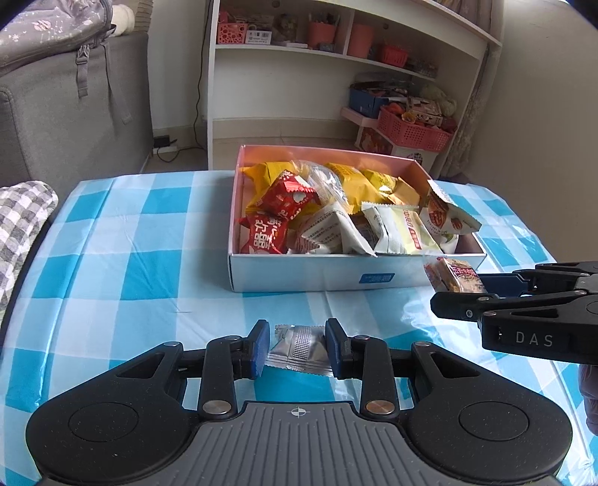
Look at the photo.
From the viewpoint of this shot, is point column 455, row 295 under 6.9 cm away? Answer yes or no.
no
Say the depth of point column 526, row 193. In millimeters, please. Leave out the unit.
771
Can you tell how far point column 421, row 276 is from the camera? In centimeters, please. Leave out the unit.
24.6
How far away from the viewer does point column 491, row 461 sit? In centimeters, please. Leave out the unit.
3.5
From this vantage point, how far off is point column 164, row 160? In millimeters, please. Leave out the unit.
936
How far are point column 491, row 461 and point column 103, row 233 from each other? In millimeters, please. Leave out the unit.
332
